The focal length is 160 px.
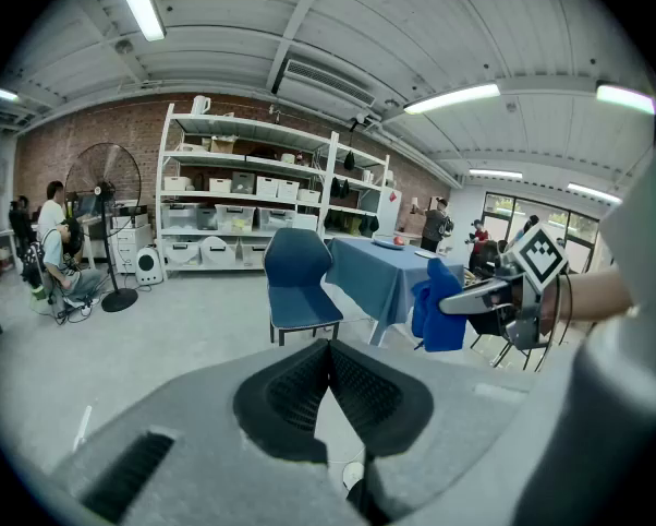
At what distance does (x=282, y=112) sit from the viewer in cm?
205.6

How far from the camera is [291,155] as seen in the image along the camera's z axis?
2.015 m

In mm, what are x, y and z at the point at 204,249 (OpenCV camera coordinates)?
(-1398, -150, 1606)

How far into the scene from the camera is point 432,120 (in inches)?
86.03

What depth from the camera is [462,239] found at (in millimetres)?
4882

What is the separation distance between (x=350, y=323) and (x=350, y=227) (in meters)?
1.785

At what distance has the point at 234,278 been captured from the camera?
1923mm

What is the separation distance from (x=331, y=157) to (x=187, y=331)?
8.249 feet

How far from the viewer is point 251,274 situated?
6.943ft

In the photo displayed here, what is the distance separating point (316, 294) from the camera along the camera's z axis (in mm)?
1109

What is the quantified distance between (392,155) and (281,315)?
4171mm

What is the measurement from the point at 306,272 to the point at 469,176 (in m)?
6.801

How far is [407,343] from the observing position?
141.7cm

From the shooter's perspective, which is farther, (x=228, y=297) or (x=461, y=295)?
(x=228, y=297)

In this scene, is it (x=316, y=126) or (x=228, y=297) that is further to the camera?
(x=316, y=126)

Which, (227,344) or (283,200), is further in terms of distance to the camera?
(283,200)

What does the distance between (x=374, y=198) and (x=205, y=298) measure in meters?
2.941

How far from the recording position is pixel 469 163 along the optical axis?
10.865 ft

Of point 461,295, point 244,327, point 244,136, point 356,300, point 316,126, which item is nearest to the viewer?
point 461,295

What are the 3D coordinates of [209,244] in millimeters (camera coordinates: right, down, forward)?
(-1328, -199, 1616)

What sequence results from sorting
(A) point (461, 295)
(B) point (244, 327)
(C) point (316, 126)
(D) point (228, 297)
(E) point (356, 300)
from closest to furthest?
(A) point (461, 295) → (E) point (356, 300) → (B) point (244, 327) → (D) point (228, 297) → (C) point (316, 126)

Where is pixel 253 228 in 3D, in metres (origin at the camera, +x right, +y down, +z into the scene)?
(-0.937, -0.431, 1.942)

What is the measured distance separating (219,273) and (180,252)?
57.3cm
